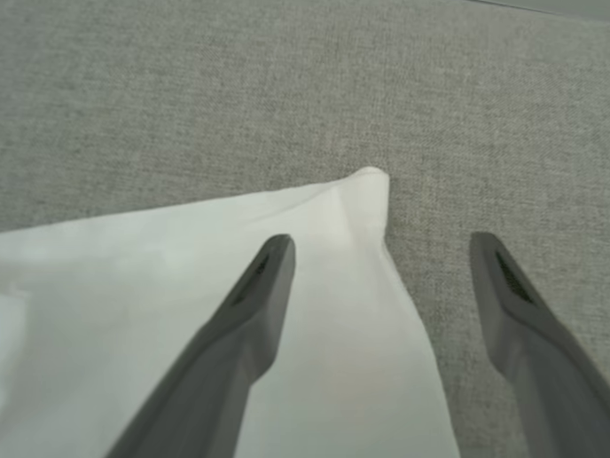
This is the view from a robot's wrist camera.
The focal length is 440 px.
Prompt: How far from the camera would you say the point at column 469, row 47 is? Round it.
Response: 0.15 m.

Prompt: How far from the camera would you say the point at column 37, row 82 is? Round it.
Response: 0.15 m.

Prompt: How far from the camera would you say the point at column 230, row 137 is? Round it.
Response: 0.14 m.

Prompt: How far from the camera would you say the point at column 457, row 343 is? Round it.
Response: 0.12 m.

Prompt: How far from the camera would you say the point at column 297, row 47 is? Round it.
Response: 0.15 m.

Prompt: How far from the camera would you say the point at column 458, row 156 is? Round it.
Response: 0.14 m.

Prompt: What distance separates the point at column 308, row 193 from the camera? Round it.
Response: 0.13 m.

